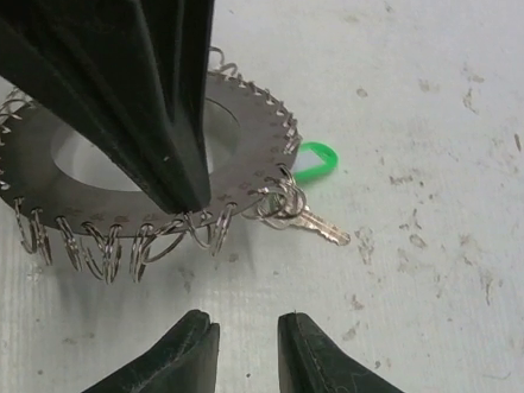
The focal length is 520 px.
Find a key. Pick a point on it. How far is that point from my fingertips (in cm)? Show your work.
Where the fingertips would meet: at (246, 325), depth: about 14.9 cm
Key: at (307, 220), depth: about 28.0 cm
Ahead = object depth - fingertip depth = 28.0 - 14.9 = 13.1 cm
Right of the fingertips: about 3.0 cm
Down from the fingertips: about -4.1 cm
Straight-line distance = sqrt(ahead^2 + right^2 + down^2) = sqrt(13.1^2 + 3.0^2 + (-4.1)^2) = 14.1 cm
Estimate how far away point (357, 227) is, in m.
0.286
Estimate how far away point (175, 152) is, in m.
0.147
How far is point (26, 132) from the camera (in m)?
0.219
